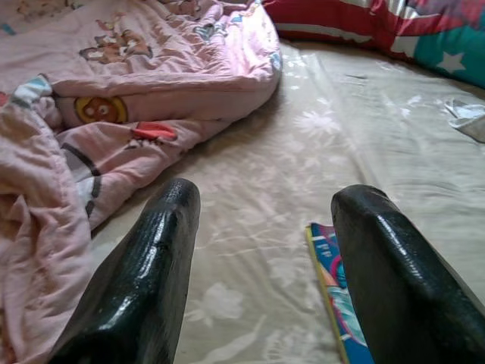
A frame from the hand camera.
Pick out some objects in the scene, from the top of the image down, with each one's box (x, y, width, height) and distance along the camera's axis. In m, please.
- pink blanket: [0, 0, 281, 363]; 0.462 m
- red and teal pillow: [264, 0, 221, 88]; 0.797 m
- blue book: [306, 223, 68, 141]; 0.383 m

